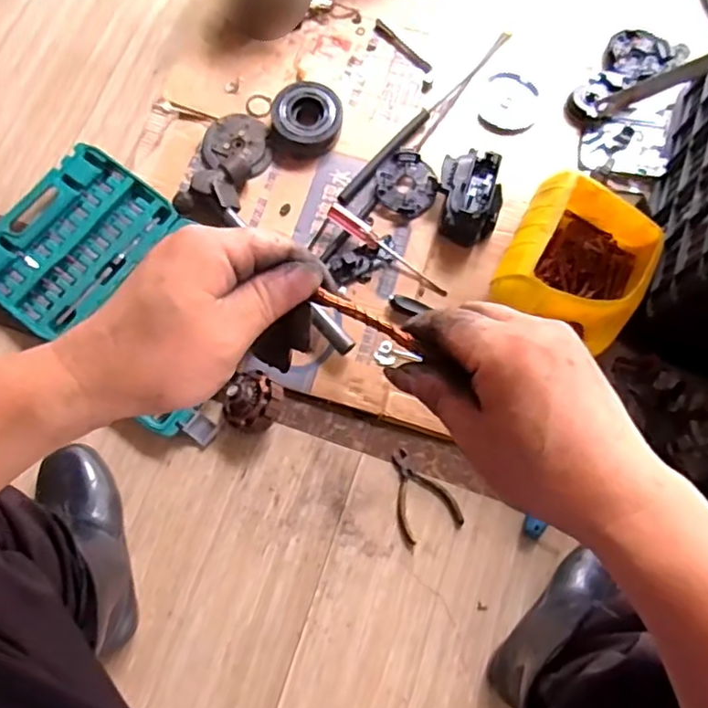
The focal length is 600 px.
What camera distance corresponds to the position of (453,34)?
0.998 m

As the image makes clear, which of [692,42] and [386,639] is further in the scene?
[692,42]

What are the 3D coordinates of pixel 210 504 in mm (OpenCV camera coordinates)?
(-185, 195, 767)

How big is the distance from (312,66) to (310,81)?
1.92 inches

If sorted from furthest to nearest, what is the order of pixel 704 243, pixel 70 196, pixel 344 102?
1. pixel 344 102
2. pixel 70 196
3. pixel 704 243

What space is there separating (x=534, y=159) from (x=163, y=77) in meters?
0.602

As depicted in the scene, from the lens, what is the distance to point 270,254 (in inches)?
10.95

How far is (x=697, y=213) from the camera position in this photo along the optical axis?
756 mm

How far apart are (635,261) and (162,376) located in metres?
0.767

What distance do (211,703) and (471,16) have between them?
3.576 feet

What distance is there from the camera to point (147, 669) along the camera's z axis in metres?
0.703

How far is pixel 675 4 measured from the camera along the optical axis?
104.1 cm

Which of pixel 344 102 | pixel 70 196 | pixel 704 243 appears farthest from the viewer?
pixel 344 102

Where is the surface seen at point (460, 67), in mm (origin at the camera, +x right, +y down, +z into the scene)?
(169, -456, 970)

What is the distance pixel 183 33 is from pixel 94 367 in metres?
0.933

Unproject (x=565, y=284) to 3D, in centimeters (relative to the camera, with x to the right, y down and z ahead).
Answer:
(29.2, -9.6, 84.3)

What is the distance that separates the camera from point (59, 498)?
696 mm

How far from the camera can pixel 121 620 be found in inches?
26.04

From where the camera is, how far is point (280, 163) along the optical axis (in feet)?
2.978

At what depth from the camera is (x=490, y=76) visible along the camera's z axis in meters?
0.965

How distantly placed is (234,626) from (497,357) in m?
0.611

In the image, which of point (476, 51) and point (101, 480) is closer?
point (101, 480)

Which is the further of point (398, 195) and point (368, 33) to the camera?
point (368, 33)
